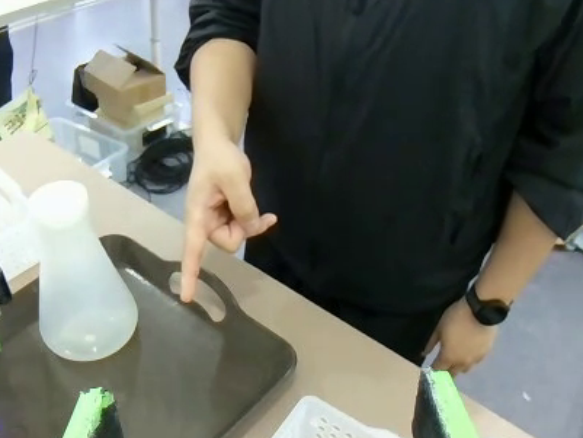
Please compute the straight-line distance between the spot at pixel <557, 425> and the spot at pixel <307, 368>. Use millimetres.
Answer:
1374 mm
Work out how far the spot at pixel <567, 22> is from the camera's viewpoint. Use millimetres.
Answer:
401 mm
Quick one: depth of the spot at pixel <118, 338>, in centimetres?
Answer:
49.5 cm
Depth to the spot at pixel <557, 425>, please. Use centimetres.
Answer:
146.9 cm
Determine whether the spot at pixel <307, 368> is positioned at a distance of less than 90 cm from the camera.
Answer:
yep
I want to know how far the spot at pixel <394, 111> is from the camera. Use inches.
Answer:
18.9 in
